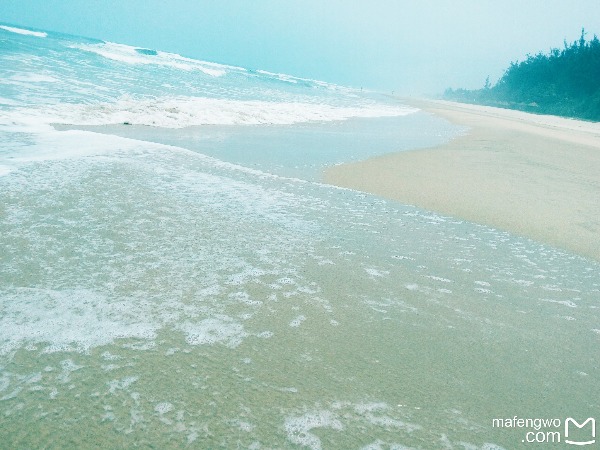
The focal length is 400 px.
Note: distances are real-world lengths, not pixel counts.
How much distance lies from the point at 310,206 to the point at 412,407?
7.84 ft

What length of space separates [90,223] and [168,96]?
36.7 feet

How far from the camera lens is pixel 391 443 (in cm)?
130

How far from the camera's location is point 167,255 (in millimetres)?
2441

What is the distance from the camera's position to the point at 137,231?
2742 millimetres

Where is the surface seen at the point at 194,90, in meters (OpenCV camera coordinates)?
(-4.30, -5.48, 16.33)

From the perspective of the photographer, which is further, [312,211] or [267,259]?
[312,211]

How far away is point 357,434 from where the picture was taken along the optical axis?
4.33ft

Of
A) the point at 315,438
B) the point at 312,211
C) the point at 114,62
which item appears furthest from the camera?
the point at 114,62

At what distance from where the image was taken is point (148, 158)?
484 cm

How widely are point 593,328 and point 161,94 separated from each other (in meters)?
13.4

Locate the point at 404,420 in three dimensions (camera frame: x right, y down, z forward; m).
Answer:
(0.36, 0.68, 1.38)

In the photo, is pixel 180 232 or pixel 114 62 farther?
pixel 114 62

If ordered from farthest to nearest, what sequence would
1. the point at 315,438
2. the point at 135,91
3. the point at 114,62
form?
the point at 114,62
the point at 135,91
the point at 315,438

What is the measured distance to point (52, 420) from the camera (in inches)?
50.1

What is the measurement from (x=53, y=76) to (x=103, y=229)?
1348 centimetres

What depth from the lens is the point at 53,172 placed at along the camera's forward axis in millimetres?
3836

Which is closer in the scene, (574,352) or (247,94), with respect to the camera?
(574,352)

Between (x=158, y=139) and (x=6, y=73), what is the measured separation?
32.2ft

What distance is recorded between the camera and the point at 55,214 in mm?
2863

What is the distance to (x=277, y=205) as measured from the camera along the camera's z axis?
3.59 m

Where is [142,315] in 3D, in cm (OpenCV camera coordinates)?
(-72, 42, 184)

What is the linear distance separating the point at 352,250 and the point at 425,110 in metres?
23.2
